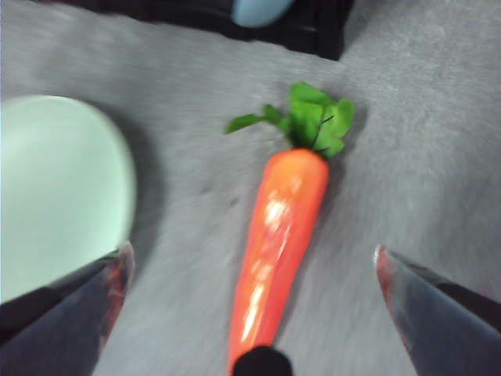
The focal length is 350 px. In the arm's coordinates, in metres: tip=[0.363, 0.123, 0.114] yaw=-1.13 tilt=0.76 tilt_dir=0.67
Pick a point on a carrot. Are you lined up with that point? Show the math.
Carrot: at (291, 192)
Spot straight below the gripper: (281, 276)
Error right in the picture ~ 0.008 m
Error up in the picture ~ 0.046 m
Picture right, in the arm's axes = (cos(yaw), sin(yaw)) = (cos(-1.13), sin(-1.13)) = (0.427, -0.904)
Picture up, in the arm's axes = (-sin(yaw), cos(yaw)) = (0.904, 0.427)
Move = error right * picture right + error up * picture up = 0.008 * (0.427, -0.904) + 0.046 * (0.904, 0.427) = (0.045, 0.012) m
New position = tip + move = (0.363, 0.123) + (0.045, 0.012) = (0.408, 0.135) m
Distance to move = sqrt(0.045**2 + 0.012**2) = 0.047 m
Lined up (within 0.02 m)? 0.047 >= 0.02, so no
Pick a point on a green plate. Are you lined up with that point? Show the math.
Green plate: at (68, 176)
Spot straight below the gripper: (281, 276)
Error right in the picture ~ -0.172 m
Error up in the picture ~ 0.082 m
Picture right, in the arm's axes = (cos(yaw), sin(yaw)) = (cos(-1.13), sin(-1.13)) = (0.427, -0.904)
Picture up, in the arm's axes = (-sin(yaw), cos(yaw)) = (0.904, 0.427)
Move = error right * picture right + error up * picture up = -0.172 * (0.427, -0.904) + 0.082 * (0.904, 0.427) = (0.001, 0.191) m
New position = tip + move = (0.363, 0.123) + (0.001, 0.191) = (0.364, 0.314) m
Distance to move = sqrt(0.001**2 + 0.191**2) = 0.191 m
Lined up (within 0.02 m)? 0.191 >= 0.02, so no
